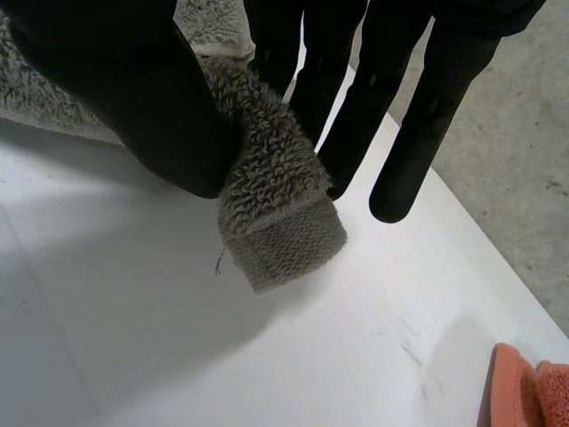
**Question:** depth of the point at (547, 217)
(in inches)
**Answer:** approx. 18.7 in

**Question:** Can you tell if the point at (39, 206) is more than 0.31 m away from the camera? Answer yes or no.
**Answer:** no

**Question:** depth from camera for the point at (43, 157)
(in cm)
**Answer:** approx. 13.7 cm

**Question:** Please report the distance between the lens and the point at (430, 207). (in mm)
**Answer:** approx. 399 mm

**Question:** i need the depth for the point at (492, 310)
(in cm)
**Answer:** approx. 33.3 cm

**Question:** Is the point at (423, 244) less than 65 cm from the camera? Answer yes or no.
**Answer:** yes

